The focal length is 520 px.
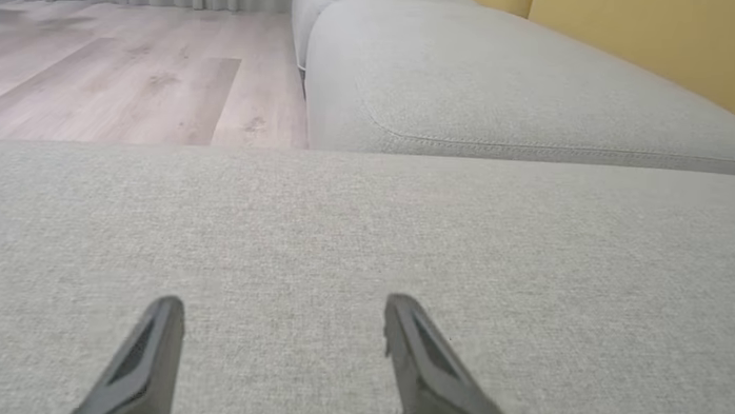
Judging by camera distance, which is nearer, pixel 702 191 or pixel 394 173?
pixel 394 173

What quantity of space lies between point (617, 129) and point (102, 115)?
1377 millimetres

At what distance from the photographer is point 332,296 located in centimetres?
23.1

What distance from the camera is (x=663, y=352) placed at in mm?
228

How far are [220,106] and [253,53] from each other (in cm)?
81.0

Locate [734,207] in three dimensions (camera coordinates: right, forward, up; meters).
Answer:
(0.244, 0.385, -0.002)

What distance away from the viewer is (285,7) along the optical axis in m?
3.494

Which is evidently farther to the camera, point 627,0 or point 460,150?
point 627,0

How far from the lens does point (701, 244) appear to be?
0.320 meters

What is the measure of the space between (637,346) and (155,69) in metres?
2.101

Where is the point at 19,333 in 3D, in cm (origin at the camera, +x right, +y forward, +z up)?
(-14.0, 18.4, -5.0)

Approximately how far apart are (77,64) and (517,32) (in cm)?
165.6

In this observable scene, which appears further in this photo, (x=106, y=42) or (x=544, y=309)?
(x=106, y=42)

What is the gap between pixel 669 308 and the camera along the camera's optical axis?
10.09 inches

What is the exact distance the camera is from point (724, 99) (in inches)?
34.89

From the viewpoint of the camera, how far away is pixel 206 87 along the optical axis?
72.62 inches

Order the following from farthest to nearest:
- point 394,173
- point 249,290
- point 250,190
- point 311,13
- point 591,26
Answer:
point 311,13 → point 591,26 → point 394,173 → point 250,190 → point 249,290

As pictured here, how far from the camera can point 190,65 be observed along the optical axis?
2.085m

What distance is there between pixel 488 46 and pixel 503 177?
22.95 inches

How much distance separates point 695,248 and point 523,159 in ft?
1.060

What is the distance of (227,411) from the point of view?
168mm

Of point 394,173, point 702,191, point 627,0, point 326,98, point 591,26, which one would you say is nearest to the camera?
point 394,173

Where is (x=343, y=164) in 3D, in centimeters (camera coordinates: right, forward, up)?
(-1.8, 39.0, 3.1)
